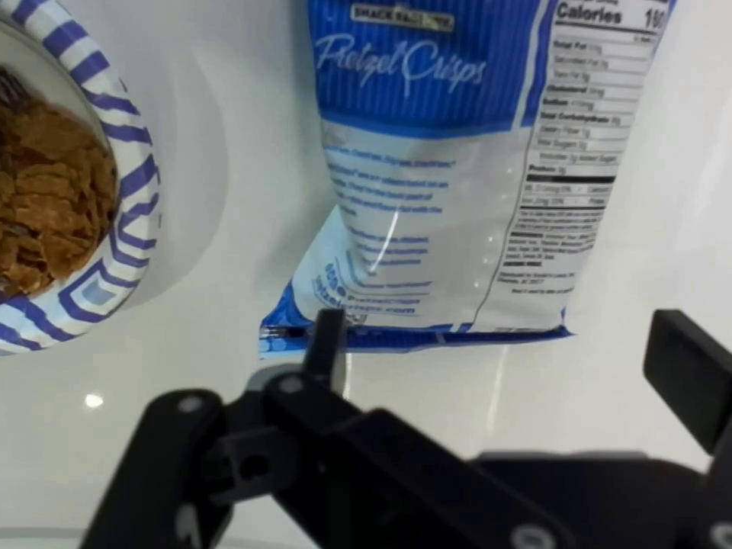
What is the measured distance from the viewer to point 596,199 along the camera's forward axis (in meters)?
0.196

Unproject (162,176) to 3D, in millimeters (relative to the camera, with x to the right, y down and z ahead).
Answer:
(-82, -40, 230)

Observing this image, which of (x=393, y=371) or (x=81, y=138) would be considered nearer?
(x=81, y=138)

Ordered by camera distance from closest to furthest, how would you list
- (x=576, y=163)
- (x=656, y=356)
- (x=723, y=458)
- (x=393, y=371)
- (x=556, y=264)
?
(x=723, y=458)
(x=656, y=356)
(x=576, y=163)
(x=556, y=264)
(x=393, y=371)

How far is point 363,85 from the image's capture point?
6.42 inches

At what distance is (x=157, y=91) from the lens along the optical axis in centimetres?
21.6

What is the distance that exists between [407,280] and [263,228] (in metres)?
0.074

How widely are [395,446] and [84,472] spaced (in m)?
0.275

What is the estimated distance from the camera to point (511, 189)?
0.188 m

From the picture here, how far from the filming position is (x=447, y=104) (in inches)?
6.51

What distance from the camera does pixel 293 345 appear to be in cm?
24.3

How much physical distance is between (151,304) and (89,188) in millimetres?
62

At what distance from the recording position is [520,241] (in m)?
0.200

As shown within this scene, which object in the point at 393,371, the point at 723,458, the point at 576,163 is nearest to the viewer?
the point at 723,458

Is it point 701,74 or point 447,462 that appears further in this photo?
point 701,74

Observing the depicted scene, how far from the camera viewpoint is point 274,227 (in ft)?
0.795

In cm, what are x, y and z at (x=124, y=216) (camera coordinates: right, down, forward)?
(-8.4, -2.0, 20.0)

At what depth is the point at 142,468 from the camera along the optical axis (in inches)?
3.61

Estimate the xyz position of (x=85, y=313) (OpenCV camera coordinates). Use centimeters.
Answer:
(-10.6, 1.5, 21.6)

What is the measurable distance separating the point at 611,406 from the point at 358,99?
0.737 feet

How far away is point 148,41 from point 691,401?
210 mm

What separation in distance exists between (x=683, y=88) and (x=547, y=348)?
0.431 feet

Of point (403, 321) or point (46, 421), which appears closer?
point (403, 321)
